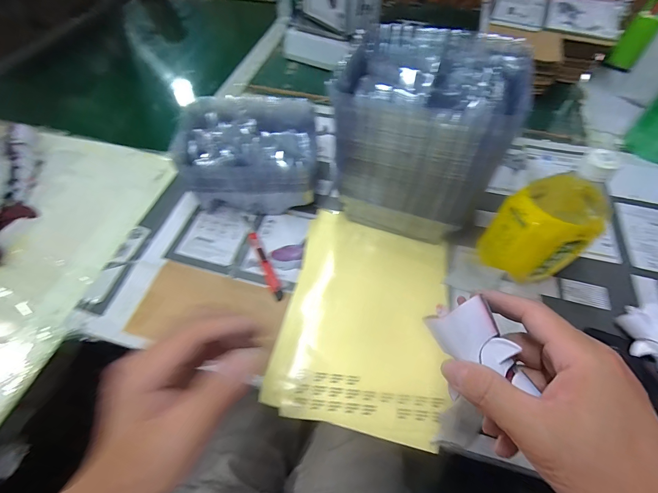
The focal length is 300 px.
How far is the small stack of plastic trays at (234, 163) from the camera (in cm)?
50.8
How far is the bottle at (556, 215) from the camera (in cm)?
37.0
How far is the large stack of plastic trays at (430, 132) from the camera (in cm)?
42.8
